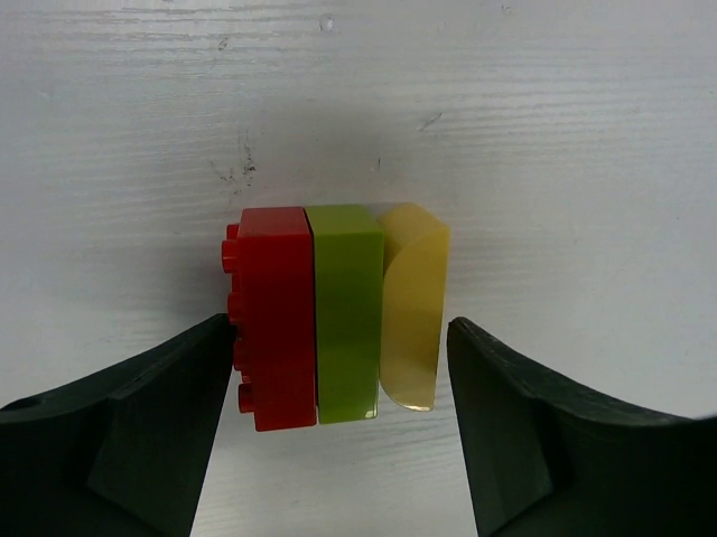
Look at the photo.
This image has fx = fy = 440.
The surface at x=472, y=91 and the surface at x=495, y=285 differ in depth, and the closer of them is the surface at x=472, y=91.
Of the surface at x=357, y=350 and the surface at x=426, y=500, nearest the camera position is the surface at x=357, y=350.
The actual distance between the surface at x=304, y=178 and the surface at x=276, y=140 is close to 0.6 inches.
Along the camera's viewing axis, the surface at x=598, y=279 is 6.9 inches out.
Measured from the camera, the surface at x=276, y=140 is 5.3 inches away.
The range from the camera to the surface at x=304, y=178 is 5.5 inches.
Measured point to point, the surface at x=495, y=285 and the surface at x=598, y=279 are 1.8 inches apart.
